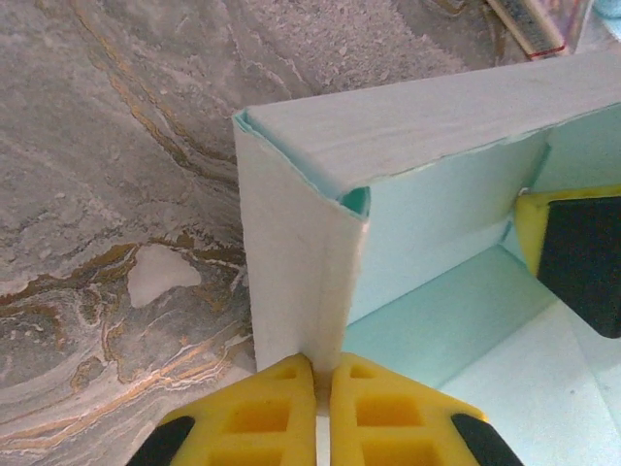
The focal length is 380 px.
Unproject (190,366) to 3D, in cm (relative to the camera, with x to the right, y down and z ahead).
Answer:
(-4.2, 4.4, 12.6)

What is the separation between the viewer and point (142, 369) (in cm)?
11.7

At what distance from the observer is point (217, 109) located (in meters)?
0.118

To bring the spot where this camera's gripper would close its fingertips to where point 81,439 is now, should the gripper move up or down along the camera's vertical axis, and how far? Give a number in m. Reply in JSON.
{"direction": "down", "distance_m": 0.025}

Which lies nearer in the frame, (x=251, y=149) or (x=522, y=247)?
(x=251, y=149)

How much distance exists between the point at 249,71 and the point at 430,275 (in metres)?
0.112

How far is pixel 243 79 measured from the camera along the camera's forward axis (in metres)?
0.121

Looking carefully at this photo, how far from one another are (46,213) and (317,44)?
0.101 metres

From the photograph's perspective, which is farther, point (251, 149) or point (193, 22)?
point (193, 22)

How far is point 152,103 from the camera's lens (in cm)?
10.7

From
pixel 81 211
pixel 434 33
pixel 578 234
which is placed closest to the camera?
pixel 81 211

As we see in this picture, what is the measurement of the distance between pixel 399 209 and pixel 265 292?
56 millimetres

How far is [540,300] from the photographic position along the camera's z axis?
0.180m

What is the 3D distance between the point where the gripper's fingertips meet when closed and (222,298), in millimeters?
50

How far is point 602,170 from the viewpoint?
0.145 metres

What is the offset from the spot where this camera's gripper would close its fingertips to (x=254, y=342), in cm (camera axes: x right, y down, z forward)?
(-2.2, 0.2, 3.8)

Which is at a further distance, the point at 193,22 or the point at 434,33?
the point at 434,33

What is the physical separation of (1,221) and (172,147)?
4.6cm

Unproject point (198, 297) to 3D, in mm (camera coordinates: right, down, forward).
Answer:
(-38, 21, 124)

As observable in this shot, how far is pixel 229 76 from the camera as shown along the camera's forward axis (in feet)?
0.388

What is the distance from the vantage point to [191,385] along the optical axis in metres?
0.127

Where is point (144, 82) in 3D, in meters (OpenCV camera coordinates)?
(-0.047, -0.042, 0.105)

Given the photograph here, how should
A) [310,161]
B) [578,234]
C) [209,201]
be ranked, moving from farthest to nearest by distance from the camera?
[578,234] → [209,201] → [310,161]

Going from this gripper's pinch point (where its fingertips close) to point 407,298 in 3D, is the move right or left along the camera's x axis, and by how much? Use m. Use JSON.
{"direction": "right", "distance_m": 0.038}

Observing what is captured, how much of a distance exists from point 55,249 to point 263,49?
85mm

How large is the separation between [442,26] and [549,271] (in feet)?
0.386

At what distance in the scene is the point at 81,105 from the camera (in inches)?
3.82
